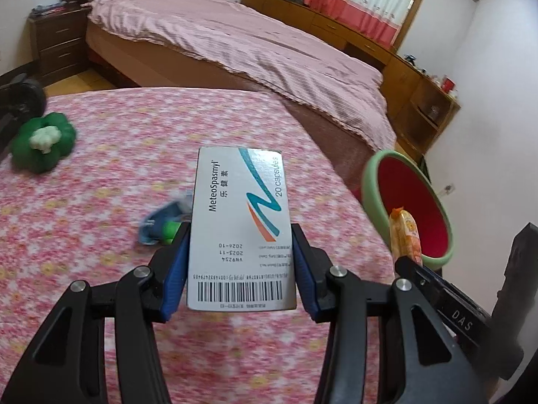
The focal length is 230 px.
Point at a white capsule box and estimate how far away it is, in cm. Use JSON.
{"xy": [242, 232], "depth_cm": 10.2}
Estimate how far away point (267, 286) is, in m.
0.090
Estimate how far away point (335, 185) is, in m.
0.297
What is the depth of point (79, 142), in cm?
22.8
